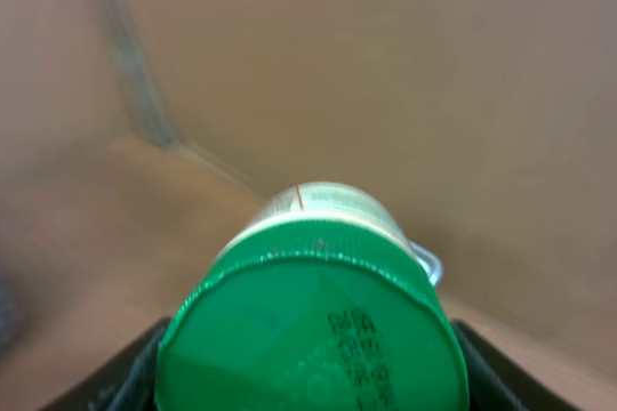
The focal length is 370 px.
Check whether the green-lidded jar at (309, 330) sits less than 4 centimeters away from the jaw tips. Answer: yes
